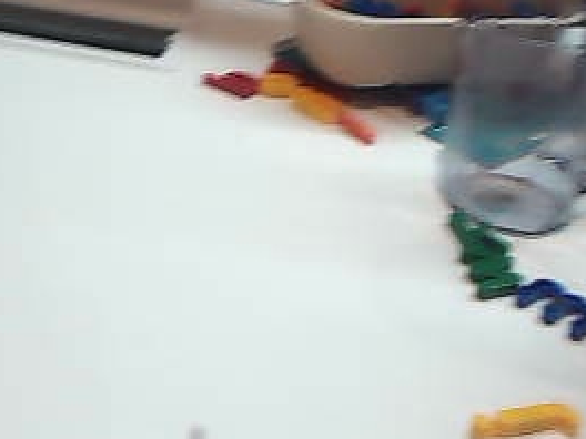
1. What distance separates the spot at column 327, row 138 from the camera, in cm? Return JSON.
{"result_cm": 55.4}
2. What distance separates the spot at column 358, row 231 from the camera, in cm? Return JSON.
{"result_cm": 47.5}
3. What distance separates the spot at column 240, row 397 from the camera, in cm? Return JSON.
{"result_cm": 36.9}
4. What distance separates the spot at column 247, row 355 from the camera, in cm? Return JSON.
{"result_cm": 38.9}
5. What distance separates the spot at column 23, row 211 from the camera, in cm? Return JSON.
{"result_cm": 45.6}
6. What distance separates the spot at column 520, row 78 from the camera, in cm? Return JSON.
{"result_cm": 45.0}
